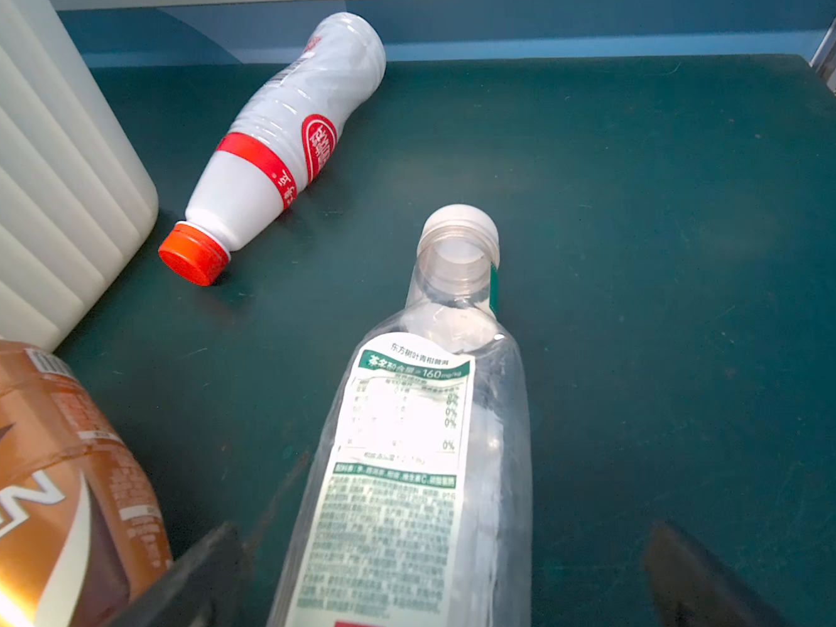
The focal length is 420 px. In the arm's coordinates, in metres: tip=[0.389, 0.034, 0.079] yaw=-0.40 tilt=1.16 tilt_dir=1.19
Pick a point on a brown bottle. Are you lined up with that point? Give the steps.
Brown bottle: at (7, 512)
Going straight down, the gripper lands at: (434, 561)
Offset right in the picture ~ -0.120 m
Offset up in the picture ~ 0.013 m
Picture right, in the arm's axes = (cos(yaw), sin(yaw)) = (cos(-0.40), sin(-0.40)) = (0.921, -0.389)
Picture up, in the arm's axes = (-sin(yaw), cos(yaw)) = (0.389, 0.921)
Move = offset right * picture right + offset up * picture up = -0.120 * (0.921, -0.389) + 0.013 * (0.389, 0.921) = (-0.105, 0.059) m
New position = tip + move = (0.389, 0.034) + (-0.105, 0.059) = (0.284, 0.093) m
Distance to move = sqrt((-0.105)**2 + 0.059**2) = 0.120 m
Lined up (within 0.02 m)? 0.120 >= 0.02, so no
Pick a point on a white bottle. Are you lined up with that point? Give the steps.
White bottle: at (280, 147)
Going straight down, the gripper lands at: (434, 561)
Offset right in the picture ~ -0.090 m
Offset up in the picture ~ 0.204 m
Picture right, in the arm's axes = (cos(yaw), sin(yaw)) = (cos(-0.40), sin(-0.40)) = (0.921, -0.389)
Picture up, in the arm's axes = (-sin(yaw), cos(yaw)) = (0.389, 0.921)
Move = offset right * picture right + offset up * picture up = -0.090 * (0.921, -0.389) + 0.204 * (0.389, 0.921) = (-0.004, 0.223) m
New position = tip + move = (0.389, 0.034) + (-0.004, 0.223) = (0.385, 0.257) m
Distance to move = sqrt((-0.004)**2 + 0.223**2) = 0.223 m
Lined up (within 0.02 m)? 0.223 >= 0.02, so no
